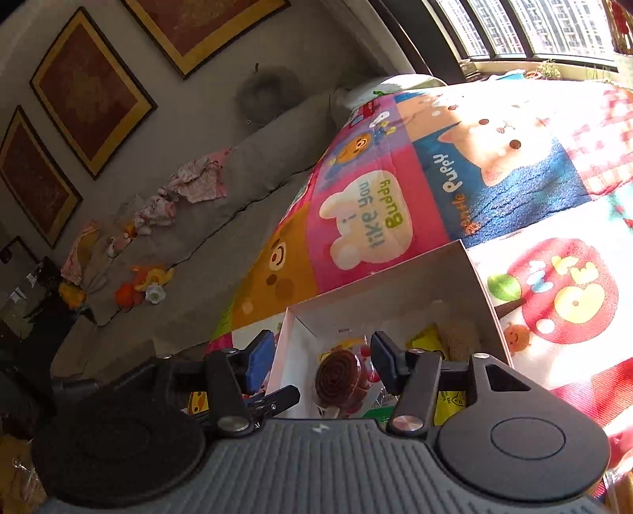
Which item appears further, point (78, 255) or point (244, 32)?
point (78, 255)

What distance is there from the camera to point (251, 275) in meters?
0.547

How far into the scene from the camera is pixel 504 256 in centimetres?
27.8

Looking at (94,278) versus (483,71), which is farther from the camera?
(483,71)

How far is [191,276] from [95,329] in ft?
4.158

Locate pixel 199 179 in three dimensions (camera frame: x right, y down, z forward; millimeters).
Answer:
(-597, -438, 1330)

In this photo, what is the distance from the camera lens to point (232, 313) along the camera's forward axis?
21.02 inches

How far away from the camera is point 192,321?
1.007 meters

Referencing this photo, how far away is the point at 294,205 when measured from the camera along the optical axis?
56.9cm

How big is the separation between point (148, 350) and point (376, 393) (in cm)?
121.5

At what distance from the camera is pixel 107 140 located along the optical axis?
1352 mm

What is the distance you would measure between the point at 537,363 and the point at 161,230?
1680 millimetres

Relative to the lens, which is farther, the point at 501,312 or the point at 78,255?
the point at 78,255

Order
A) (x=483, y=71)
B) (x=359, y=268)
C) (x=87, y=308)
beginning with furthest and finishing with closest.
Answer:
1. (x=483, y=71)
2. (x=87, y=308)
3. (x=359, y=268)

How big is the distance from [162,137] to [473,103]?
1609mm

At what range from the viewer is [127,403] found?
0.056 meters

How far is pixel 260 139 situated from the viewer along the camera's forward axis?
1277mm

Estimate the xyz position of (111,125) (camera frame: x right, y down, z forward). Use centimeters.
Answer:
(-126.8, -87.1, 130.6)

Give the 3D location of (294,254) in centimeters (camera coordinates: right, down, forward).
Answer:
(-4.1, -2.2, 46.4)

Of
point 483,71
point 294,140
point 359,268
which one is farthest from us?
point 483,71

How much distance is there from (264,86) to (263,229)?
0.799 m

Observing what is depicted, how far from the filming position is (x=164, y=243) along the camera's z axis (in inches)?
58.76

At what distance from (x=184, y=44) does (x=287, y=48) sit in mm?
564
